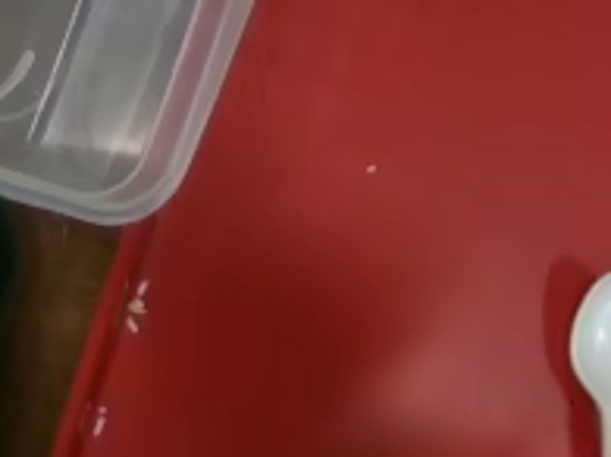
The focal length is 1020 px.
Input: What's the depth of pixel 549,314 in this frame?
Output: 0.432m
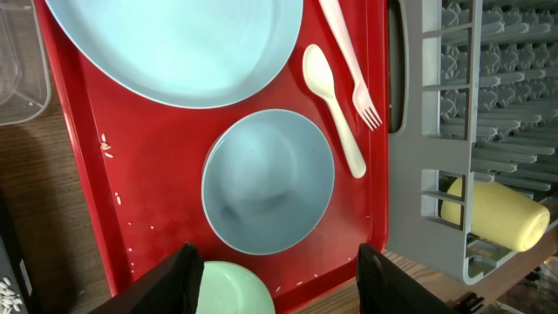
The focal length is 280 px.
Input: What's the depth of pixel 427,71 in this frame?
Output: 0.288m
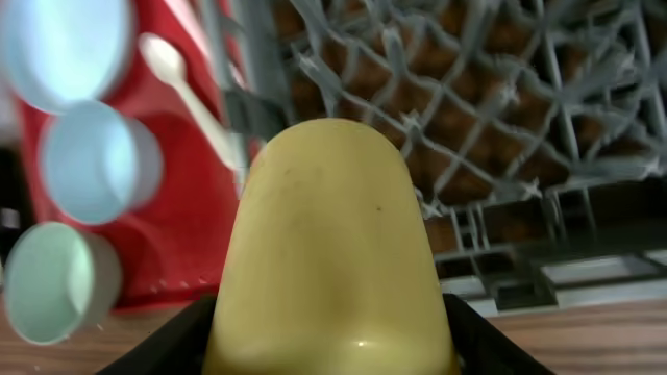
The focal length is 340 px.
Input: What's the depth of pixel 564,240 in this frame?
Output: 0.240m
